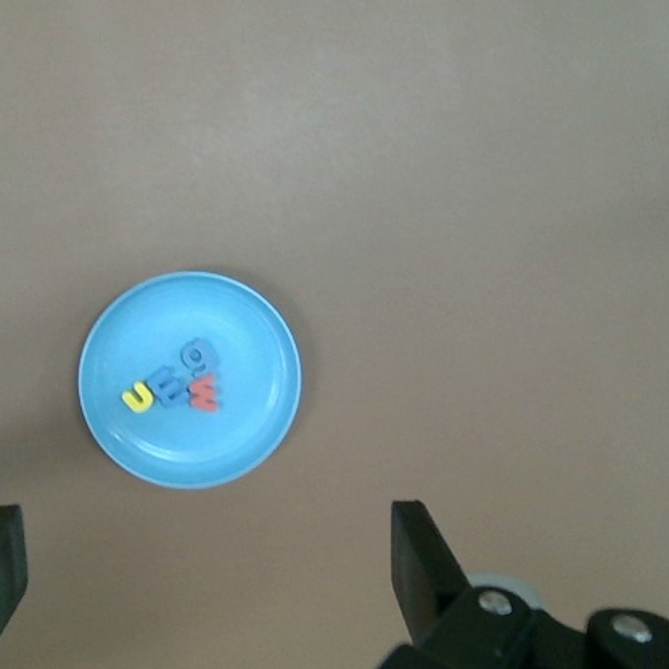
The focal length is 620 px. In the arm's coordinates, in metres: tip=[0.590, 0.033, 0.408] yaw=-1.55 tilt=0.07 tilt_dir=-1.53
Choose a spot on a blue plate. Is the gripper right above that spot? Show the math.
Blue plate: pixel (188, 364)
Spot straight below the gripper: (205, 300)
Offset right in the picture: about -0.017 m
Offset up in the picture: about -0.059 m
Picture right, in the arm's axes = (cos(yaw), sin(yaw)) = (cos(-1.55), sin(-1.55)) = (0.021, -1.000)
Picture up, in the arm's axes = (-sin(yaw), cos(yaw)) = (1.000, 0.021)
Move = offset right * picture right + offset up * picture up = -0.017 * (0.021, -1.000) + (-0.059) * (1.000, 0.021) = (-0.059, 0.016) m
New position = tip + move = (0.590, 0.033) + (-0.059, 0.016) = (0.531, 0.049) m
Length of the move = sqrt((-0.059)^2 + 0.016^2) = 0.061 m
Lined up (within 0.02 m)? 0.061 >= 0.02, so no
